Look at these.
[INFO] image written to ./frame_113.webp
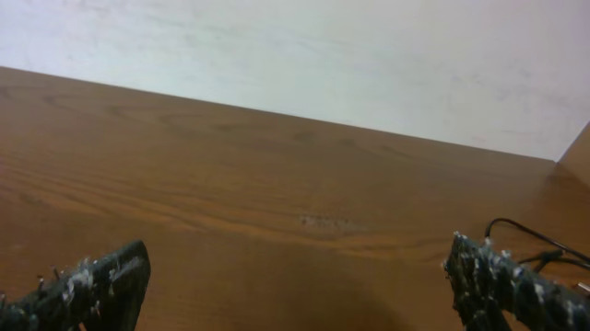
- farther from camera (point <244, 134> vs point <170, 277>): point <244, 134>
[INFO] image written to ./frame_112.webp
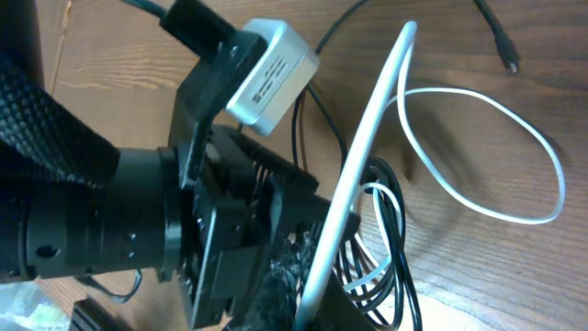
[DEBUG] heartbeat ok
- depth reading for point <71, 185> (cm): 11.5
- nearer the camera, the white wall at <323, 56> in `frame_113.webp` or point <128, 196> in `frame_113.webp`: point <128, 196> in `frame_113.webp`
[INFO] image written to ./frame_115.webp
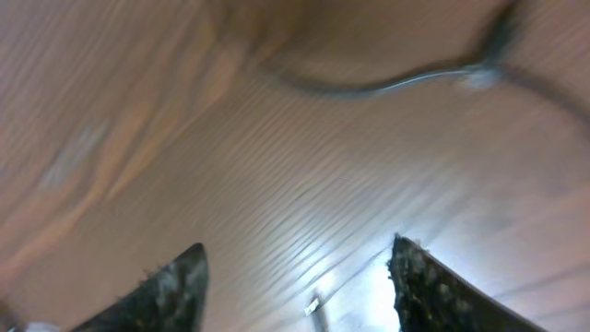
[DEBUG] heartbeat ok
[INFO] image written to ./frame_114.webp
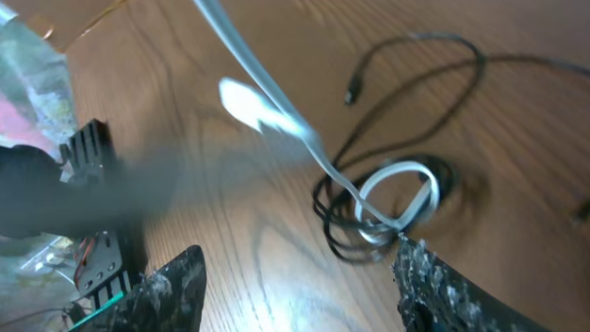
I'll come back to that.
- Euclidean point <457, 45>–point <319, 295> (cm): 30.8
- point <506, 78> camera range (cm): 30.7
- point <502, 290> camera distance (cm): 24.0
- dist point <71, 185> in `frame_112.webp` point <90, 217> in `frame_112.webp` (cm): 1.5
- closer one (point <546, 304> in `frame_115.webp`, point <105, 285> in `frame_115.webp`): point <546, 304> in `frame_115.webp`
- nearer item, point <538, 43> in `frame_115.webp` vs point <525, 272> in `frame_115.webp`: point <538, 43> in `frame_115.webp`
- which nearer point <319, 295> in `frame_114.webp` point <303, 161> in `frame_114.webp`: point <319, 295> in `frame_114.webp`
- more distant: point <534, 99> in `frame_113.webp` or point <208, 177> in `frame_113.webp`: point <534, 99> in `frame_113.webp`
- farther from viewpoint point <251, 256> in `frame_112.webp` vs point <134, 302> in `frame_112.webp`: point <134, 302> in `frame_112.webp`
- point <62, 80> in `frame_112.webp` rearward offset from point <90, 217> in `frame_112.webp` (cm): 59.3
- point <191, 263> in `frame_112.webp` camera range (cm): 13.3
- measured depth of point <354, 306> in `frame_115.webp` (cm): 21.9
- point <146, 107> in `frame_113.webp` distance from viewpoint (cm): 54.0
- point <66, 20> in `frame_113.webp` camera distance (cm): 53.5
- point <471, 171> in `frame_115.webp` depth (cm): 18.7
